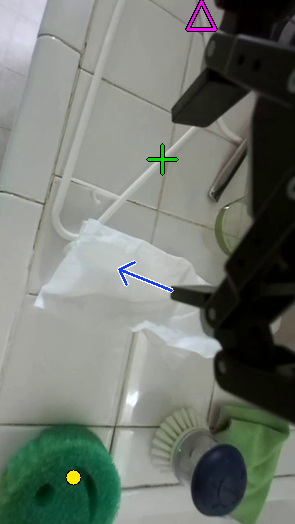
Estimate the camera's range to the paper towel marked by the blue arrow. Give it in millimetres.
Approximately 299mm.

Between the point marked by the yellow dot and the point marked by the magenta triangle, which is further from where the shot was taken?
The point marked by the magenta triangle.

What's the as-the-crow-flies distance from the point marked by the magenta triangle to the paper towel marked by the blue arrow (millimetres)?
Approximately 315mm.

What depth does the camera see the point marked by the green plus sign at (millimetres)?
Approximately 324mm.

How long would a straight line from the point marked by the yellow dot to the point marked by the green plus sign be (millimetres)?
Approximately 304mm.

